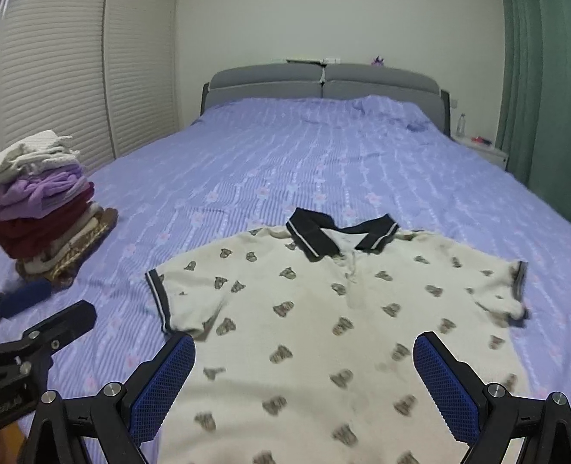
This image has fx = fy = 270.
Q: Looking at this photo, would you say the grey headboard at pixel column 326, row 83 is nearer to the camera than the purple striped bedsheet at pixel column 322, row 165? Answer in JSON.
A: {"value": false}
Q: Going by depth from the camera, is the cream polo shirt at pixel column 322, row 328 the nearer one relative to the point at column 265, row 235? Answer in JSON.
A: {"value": true}
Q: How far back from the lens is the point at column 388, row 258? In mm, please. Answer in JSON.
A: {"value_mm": 345}
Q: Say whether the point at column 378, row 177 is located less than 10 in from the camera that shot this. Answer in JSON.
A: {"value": false}
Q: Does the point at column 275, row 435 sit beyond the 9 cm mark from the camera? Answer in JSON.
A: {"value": true}
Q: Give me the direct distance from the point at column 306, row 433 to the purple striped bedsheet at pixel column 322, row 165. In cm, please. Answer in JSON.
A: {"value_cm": 56.4}
